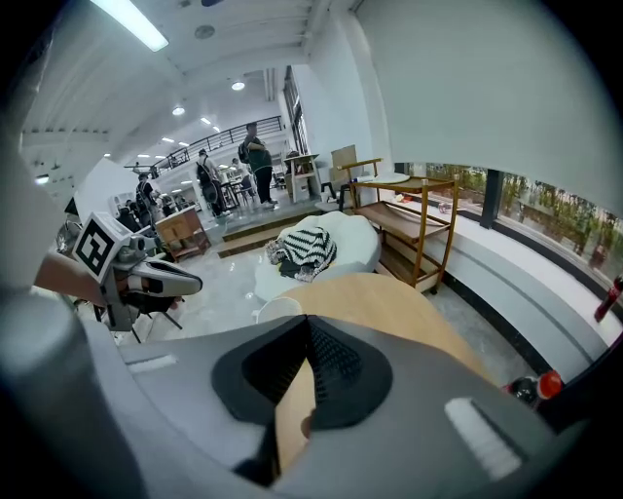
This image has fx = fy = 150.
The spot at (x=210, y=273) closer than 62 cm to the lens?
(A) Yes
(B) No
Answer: (B) No
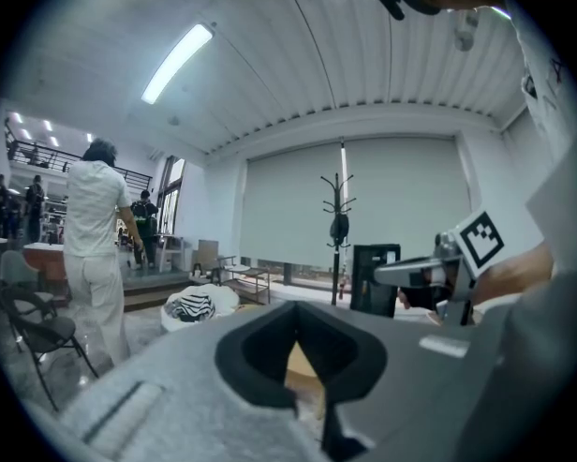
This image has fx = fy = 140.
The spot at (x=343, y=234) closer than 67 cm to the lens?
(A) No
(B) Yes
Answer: (A) No
